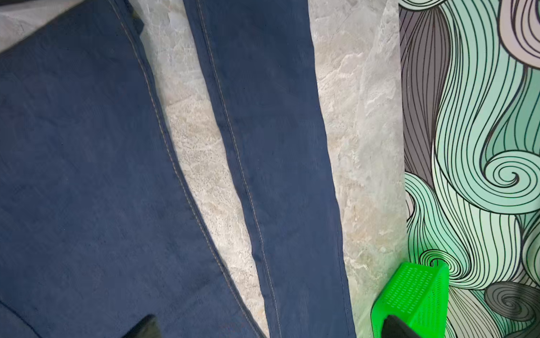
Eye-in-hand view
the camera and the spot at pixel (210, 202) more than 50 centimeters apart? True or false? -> False.
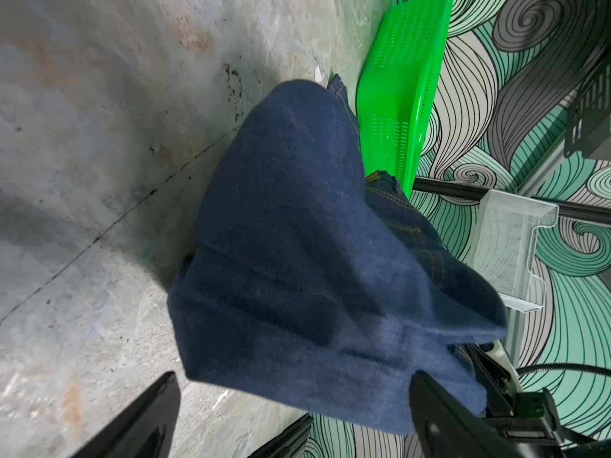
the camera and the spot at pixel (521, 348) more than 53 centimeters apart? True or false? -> True.
